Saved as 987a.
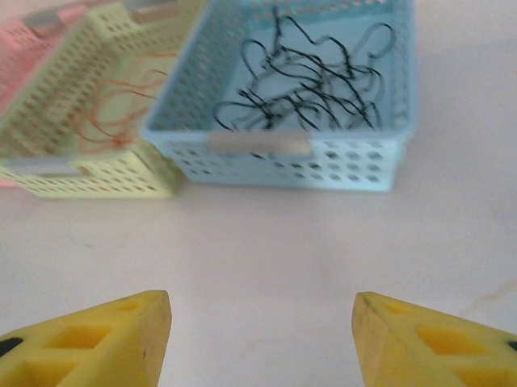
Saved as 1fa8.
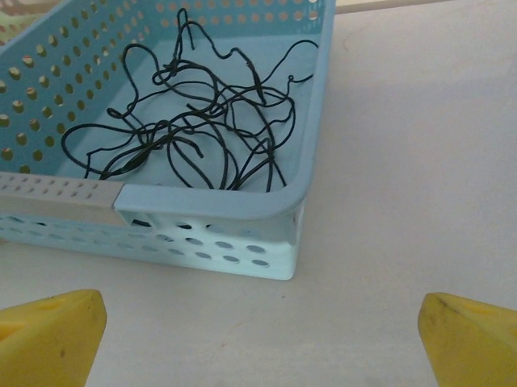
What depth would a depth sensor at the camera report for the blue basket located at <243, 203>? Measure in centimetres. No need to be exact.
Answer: 10 cm
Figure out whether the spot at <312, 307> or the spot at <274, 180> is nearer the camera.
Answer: the spot at <312, 307>
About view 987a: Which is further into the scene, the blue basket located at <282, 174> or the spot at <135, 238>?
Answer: the spot at <135, 238>
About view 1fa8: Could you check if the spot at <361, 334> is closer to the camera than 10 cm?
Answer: no
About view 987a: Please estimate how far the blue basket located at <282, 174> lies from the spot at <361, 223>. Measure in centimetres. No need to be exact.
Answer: 7 cm
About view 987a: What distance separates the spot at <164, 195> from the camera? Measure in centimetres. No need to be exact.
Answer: 32 cm
